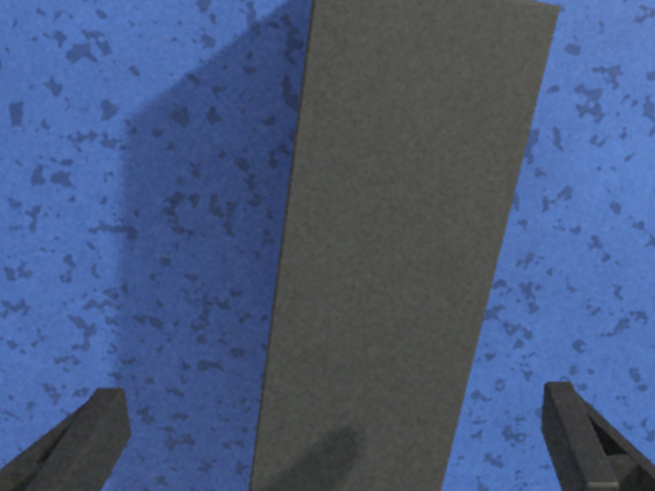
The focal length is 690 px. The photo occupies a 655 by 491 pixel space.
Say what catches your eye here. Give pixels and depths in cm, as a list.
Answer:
- block [389,248]: 17.7 cm

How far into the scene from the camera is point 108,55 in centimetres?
23.9

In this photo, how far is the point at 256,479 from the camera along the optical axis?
0.684ft

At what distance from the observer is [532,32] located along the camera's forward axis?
0.506 feet

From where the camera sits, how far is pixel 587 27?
22.2 cm

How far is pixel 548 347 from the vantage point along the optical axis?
26.9 cm

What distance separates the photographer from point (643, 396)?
0.274 m

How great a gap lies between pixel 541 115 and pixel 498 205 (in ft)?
0.261

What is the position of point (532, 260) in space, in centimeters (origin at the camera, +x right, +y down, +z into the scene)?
(7.8, 0.6, 25.6)

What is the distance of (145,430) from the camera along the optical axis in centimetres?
29.8

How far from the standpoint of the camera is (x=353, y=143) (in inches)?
6.61

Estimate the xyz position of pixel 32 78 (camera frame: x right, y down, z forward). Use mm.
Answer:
(-100, -57, 245)
